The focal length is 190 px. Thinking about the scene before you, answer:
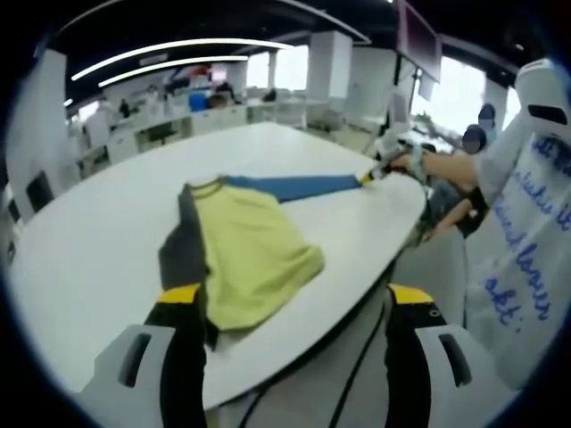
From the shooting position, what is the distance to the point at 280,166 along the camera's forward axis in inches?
26.82

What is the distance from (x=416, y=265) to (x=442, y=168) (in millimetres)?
285

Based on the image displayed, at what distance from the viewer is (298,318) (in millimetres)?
261

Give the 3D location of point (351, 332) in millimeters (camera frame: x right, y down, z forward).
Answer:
(92, 197, 246)

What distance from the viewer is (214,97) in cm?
205.3

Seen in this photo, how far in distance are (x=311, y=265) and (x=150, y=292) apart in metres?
0.314

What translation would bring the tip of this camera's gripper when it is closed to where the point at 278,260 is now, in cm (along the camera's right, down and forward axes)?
(-2.5, 4.2, 20.6)

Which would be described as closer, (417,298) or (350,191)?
(417,298)

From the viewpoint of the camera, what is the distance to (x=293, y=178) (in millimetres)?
606

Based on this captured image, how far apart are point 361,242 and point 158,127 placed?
3358 mm

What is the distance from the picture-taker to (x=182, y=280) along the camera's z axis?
278 mm

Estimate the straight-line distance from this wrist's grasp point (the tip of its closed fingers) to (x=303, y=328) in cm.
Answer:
18.1

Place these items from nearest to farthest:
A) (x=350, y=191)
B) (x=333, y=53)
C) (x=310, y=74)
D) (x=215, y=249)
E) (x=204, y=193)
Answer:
(x=215, y=249) < (x=204, y=193) < (x=350, y=191) < (x=333, y=53) < (x=310, y=74)

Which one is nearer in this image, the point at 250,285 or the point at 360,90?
the point at 250,285

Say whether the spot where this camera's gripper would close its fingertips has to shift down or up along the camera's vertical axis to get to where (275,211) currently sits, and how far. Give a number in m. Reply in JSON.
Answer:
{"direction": "up", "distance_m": 0.044}

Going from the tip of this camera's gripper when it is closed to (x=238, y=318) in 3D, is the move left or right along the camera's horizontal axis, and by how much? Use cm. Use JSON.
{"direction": "left", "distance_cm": 7.9}

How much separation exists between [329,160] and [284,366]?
0.730 m

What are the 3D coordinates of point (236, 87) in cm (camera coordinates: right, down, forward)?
(-210.3, -443.1, 567.5)

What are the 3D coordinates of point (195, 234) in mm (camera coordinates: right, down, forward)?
(-198, 50, 342)

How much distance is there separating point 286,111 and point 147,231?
247.4 cm

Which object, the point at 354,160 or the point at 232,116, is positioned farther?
the point at 232,116

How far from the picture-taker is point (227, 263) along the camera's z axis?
0.328 m

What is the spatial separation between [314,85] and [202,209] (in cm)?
453.0

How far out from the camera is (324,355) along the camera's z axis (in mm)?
216

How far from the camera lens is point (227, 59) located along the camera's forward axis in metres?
5.063

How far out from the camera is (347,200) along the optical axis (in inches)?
21.15

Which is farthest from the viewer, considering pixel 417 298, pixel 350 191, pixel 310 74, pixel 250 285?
pixel 310 74
